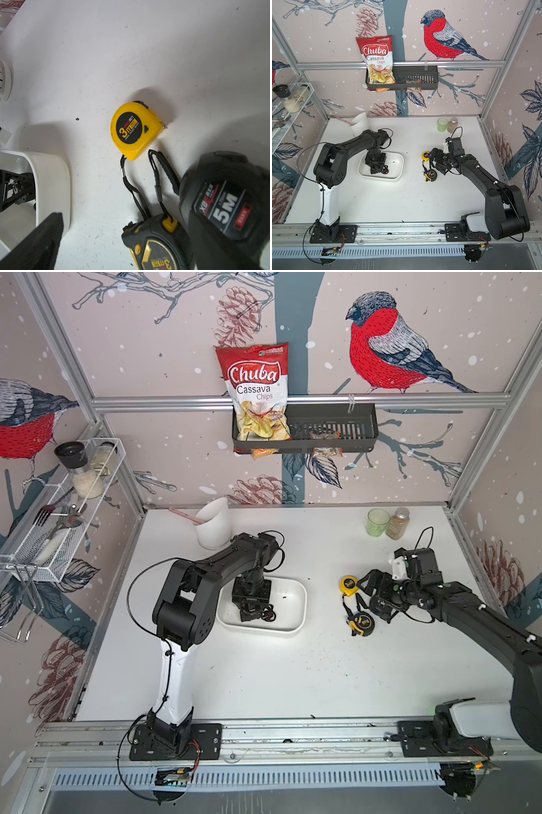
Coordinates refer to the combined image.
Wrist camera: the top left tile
What's the yellow tape measure @ (130,131)'s width (cm)? Roughly is fine.
6 cm, roughly.
Camera-to-yellow tape measure @ (130,131) range (cm)? Roughly is fine.
Somewhere near 18 cm.
